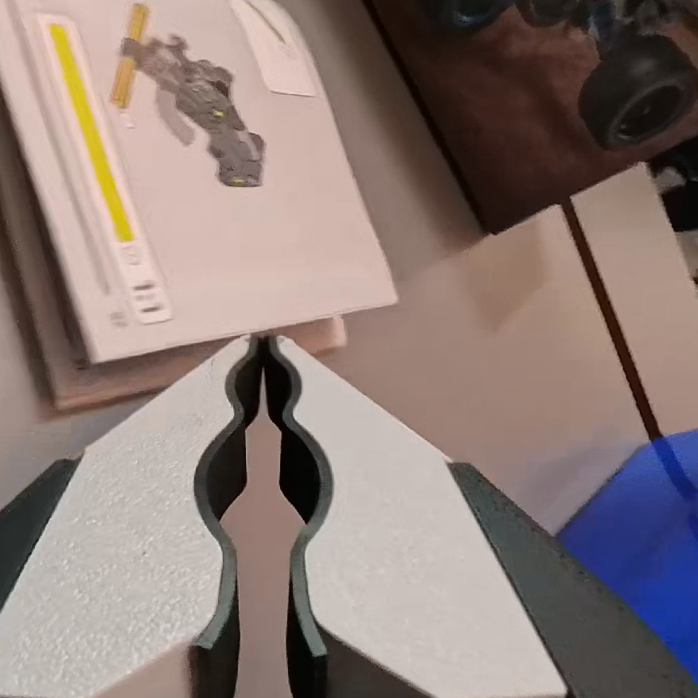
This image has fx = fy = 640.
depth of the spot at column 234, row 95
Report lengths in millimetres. It's roughly 183 millimetres from the lens.
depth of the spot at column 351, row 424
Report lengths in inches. Roughly 4.1 inches.
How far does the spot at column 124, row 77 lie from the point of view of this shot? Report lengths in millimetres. The spot at column 124, row 77 sits about 155 millimetres away.
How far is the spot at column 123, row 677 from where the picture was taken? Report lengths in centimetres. The spot at column 123, row 677 sits about 6.0 centimetres away.
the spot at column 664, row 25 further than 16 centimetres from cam Yes.
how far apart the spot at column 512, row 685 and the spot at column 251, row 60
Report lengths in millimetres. Looks like 184 millimetres.
